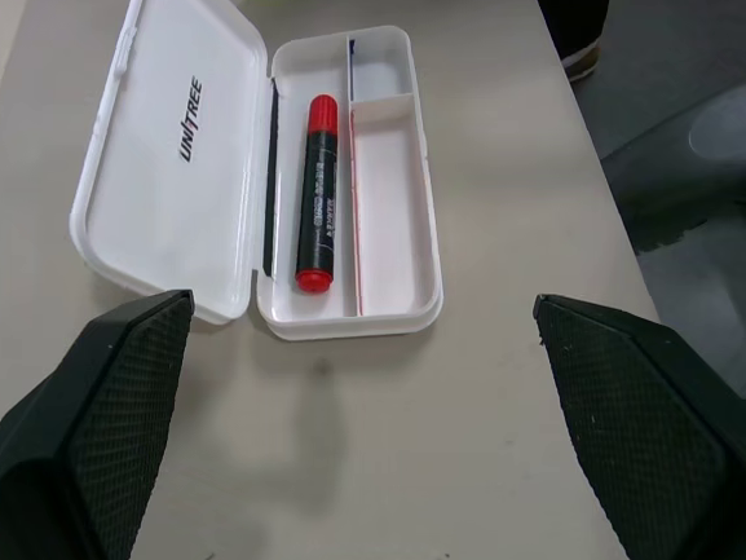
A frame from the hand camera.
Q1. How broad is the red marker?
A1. 1.7 centimeters

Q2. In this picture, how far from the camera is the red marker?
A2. 26.4 centimeters

